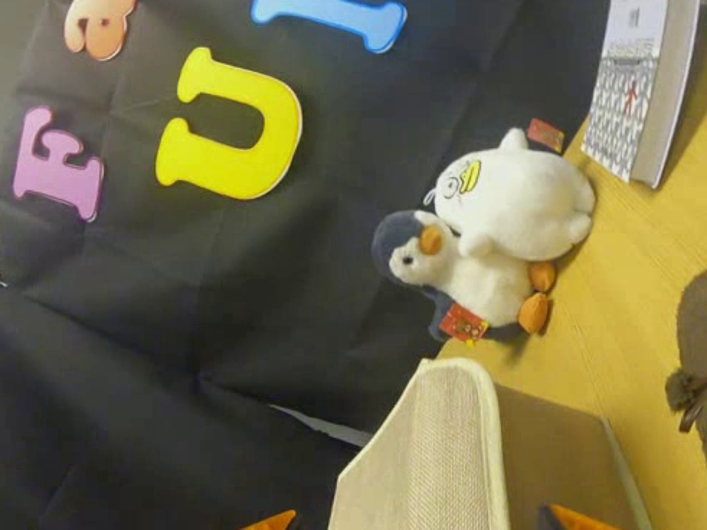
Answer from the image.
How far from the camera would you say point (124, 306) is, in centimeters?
114 cm

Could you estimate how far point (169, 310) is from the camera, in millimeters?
1126 mm

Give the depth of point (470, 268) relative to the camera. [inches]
22 in

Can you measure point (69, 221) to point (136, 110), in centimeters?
39 cm

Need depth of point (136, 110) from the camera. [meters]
0.92 m

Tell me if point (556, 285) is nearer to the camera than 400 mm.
no

